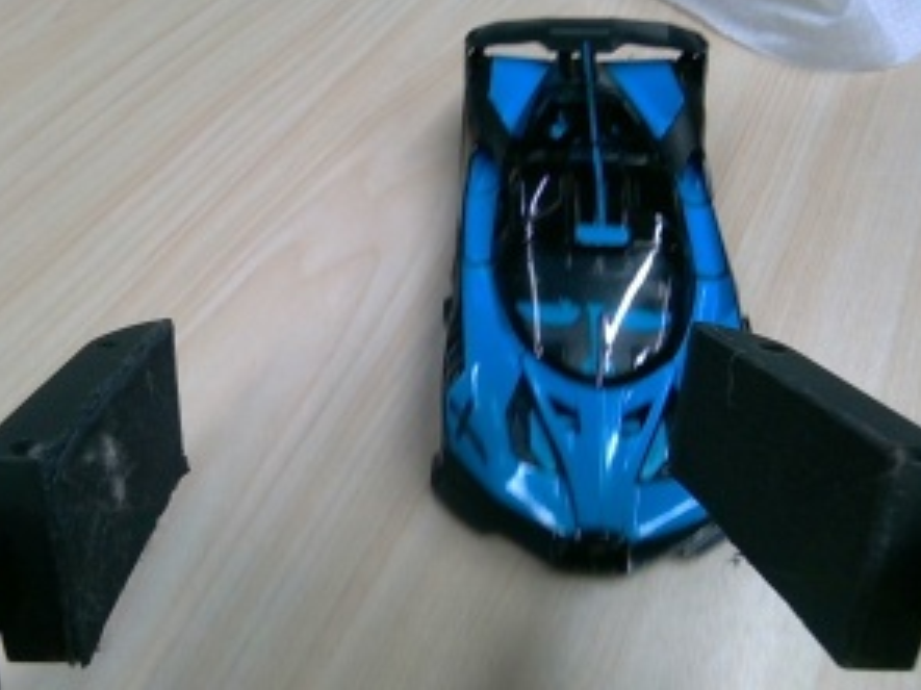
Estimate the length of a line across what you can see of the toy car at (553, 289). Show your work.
Physical size ≈ 6.4 cm
Opposite edges: (453, 282), (739, 304)
Apparent size = √((739 − 453)² + (304 − 282)²) = 287 px
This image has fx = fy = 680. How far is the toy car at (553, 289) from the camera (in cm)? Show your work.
Distance from the camera = focal length × physical size ÷ apparent size = 680 × 6.4 ÷ 287 = 15.2 cm
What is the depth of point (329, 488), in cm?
15.8
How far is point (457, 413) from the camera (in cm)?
14.6
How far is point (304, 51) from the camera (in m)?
0.256
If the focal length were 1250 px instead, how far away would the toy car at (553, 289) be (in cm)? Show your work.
Distance from the camera = focal length × physical size ÷ apparent size = 1250 × 6.4 ÷ 287 = 27.9 cm
